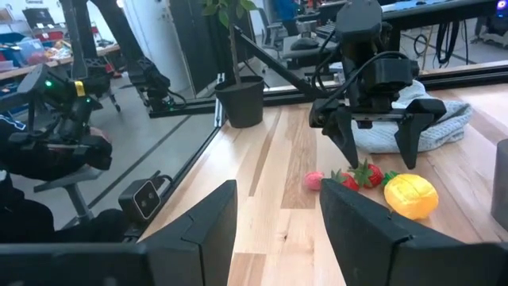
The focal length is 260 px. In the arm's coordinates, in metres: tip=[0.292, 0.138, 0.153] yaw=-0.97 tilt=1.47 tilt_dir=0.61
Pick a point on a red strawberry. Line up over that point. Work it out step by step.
Red strawberry: pixel (369, 177)
Going straight down, the gripper lands: below the image
Error right in the image ~ 0.122 m
Error up in the image ~ 0.195 m
Image right, in the arm's axes = (cos(yaw), sin(yaw)) = (cos(-0.97), sin(-0.97)) = (0.565, -0.825)
Image up, in the arm's axes = (-sin(yaw), cos(yaw)) = (0.825, 0.565)
Move = error right * image right + error up * image up = 0.122 * (0.565, -0.825) + 0.195 * (0.825, 0.565) = (0.230, 0.010) m
New position = tip + move = (0.292, 0.138) + (0.230, 0.010) = (0.522, 0.148) m
Length of the move = sqrt(0.230**2 + 0.010**2) = 0.230 m
Already lined up (within 0.02 m)? 0.230 >= 0.02, so no
